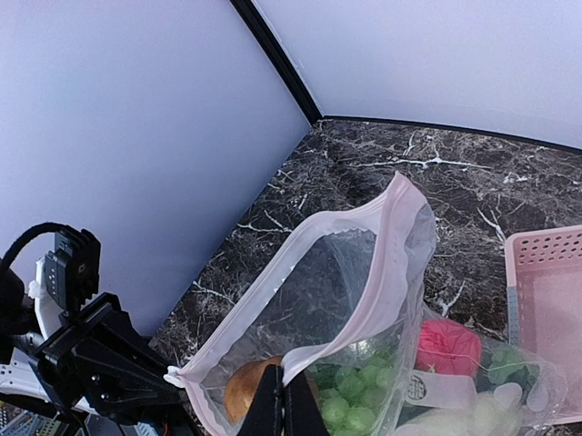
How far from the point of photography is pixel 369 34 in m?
0.509

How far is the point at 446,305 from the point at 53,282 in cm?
42.5

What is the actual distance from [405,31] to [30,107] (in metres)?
0.667

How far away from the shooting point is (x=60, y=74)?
1.343 ft

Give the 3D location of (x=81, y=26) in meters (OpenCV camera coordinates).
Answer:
(-0.365, -0.348, 0.409)

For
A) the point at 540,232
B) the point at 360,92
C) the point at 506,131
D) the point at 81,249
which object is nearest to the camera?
the point at 81,249

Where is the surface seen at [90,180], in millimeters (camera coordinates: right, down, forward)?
(-351, -70, 493)

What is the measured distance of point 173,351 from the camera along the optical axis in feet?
1.826

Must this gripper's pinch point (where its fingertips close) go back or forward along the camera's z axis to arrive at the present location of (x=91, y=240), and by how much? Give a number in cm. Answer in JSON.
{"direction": "forward", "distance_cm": 8.1}

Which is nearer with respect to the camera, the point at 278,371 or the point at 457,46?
the point at 278,371

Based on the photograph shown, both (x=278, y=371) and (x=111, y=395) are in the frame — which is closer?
(x=278, y=371)

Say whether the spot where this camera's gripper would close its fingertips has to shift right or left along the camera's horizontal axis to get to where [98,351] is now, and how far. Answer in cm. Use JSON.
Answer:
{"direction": "left", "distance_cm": 12.8}

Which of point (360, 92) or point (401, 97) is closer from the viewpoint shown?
point (401, 97)

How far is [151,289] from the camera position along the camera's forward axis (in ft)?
2.019

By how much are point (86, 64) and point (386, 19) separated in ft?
1.793

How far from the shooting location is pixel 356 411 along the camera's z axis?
16.8 centimetres

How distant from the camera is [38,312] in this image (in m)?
0.167

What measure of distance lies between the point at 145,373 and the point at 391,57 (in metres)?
0.622

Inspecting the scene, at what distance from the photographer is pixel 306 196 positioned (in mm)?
629

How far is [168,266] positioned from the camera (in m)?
0.633

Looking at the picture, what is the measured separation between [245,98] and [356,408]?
0.663 meters

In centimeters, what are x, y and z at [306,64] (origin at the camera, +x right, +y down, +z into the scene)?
(5.8, -37.1, 68.4)

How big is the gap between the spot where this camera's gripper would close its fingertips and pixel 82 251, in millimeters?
148

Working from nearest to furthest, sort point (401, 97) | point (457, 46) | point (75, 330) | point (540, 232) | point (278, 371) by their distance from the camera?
point (278, 371) < point (75, 330) < point (540, 232) < point (457, 46) < point (401, 97)

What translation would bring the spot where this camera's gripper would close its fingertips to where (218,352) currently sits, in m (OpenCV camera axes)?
(-0.040, 0.032, 0.086)

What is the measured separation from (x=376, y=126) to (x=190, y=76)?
41.6 cm

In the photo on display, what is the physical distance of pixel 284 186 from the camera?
0.686 m
